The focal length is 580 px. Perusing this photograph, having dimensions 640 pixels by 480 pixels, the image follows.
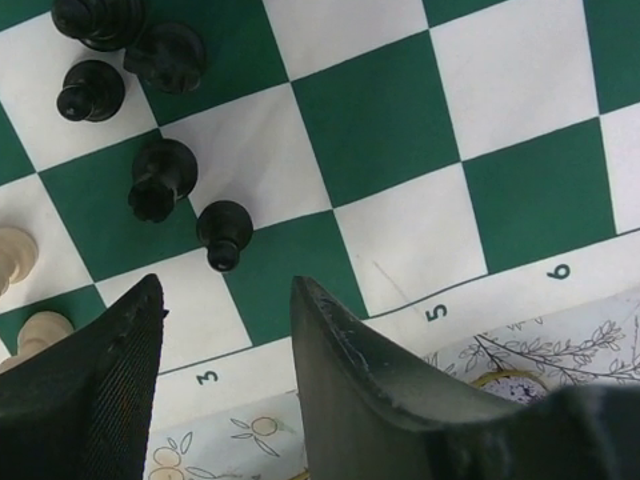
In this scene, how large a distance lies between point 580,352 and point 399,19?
0.397 feet

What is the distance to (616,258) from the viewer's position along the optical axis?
182mm

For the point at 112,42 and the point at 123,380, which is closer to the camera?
the point at 123,380

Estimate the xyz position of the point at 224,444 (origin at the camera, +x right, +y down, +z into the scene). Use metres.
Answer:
(-0.033, 0.070, 0.197)

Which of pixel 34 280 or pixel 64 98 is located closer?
pixel 64 98

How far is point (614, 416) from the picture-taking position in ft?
0.118

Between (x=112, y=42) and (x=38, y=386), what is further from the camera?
(x=112, y=42)

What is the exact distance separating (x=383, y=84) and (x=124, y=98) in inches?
2.66

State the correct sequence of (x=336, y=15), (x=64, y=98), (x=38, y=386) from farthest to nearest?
(x=336, y=15)
(x=64, y=98)
(x=38, y=386)

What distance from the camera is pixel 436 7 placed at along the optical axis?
14.6cm

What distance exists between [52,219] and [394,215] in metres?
0.097

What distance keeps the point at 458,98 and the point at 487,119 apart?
0.010m

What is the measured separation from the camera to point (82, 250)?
0.161m

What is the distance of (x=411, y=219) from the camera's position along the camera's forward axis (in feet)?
0.553

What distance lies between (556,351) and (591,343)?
0.011 m

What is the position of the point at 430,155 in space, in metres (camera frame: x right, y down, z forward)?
(0.029, -0.023, 0.162)

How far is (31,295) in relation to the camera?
0.540 ft

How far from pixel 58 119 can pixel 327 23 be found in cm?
7.5

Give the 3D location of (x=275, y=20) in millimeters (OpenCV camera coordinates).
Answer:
(-11, -54, 141)

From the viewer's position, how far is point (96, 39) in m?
0.129

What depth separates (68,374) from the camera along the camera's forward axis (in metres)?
0.078

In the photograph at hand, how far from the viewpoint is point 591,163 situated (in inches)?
6.65

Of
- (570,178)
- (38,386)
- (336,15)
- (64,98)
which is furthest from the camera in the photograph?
(570,178)
